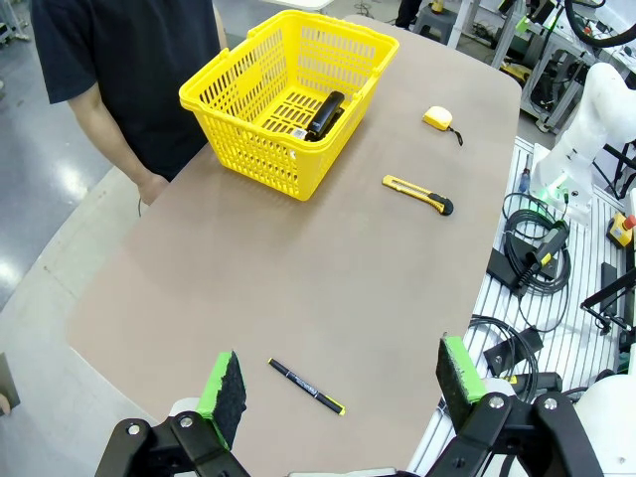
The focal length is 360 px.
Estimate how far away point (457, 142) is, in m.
0.745
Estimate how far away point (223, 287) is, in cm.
55.8
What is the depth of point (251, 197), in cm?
64.0
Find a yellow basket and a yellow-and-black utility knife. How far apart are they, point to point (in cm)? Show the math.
Yellow basket: at (261, 89), depth ≈ 68.4 cm
Yellow-and-black utility knife: at (433, 199), depth ≈ 65.0 cm
Difference in the image plane ≈ 40.3 cm
Depth difference = 68.4 - 65.0 = 3.4 cm
Total distance = √(difference in the image plane² + depth difference²) = √(40.3² + 3.4²) = 40.4 cm
